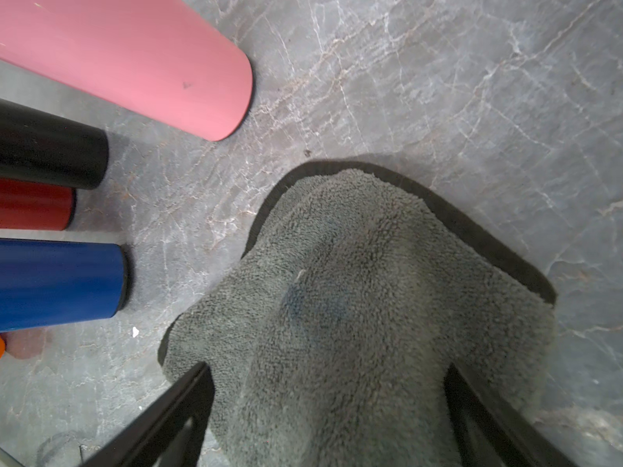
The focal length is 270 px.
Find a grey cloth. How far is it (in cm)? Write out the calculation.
Pixel: (328, 332)
Edges: (241, 260), (454, 438)
Apparent span = √((454 - 241)² + (438 - 260)²) = 278 px
Actual span ≈ 11.9 cm
Depth = focal length · actual span / apparent span = 270 · 11.9 / 278 = 11.6 cm
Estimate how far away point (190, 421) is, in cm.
8.2
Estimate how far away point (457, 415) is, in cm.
8.6
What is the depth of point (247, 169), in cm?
18.2
